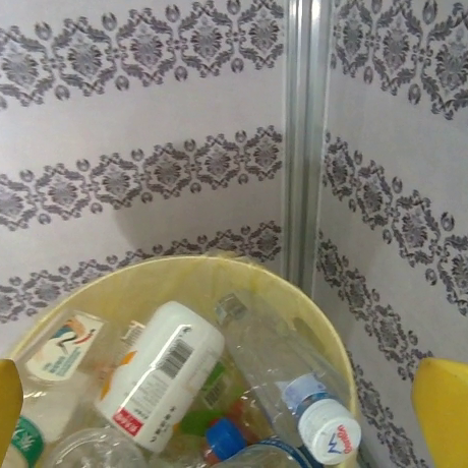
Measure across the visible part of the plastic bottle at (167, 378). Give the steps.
Physical size: about 5.6 cm
Opposite edges: (132, 356), (194, 396)
Size in pixels = sqrt((194 - 132)^2 + (396 - 356)^2) = 74 px
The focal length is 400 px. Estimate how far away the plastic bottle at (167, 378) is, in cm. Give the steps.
Distance = focal length * physical size / size in pixels = 400 * 5.6 / 74 = 30.3 cm
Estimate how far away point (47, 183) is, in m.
0.437
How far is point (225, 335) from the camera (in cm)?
32.9
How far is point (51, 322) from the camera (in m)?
0.335
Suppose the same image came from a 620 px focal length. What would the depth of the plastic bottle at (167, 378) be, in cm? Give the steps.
Distance = focal length * physical size / size in pixels = 620 * 5.6 / 74 = 46.9 cm
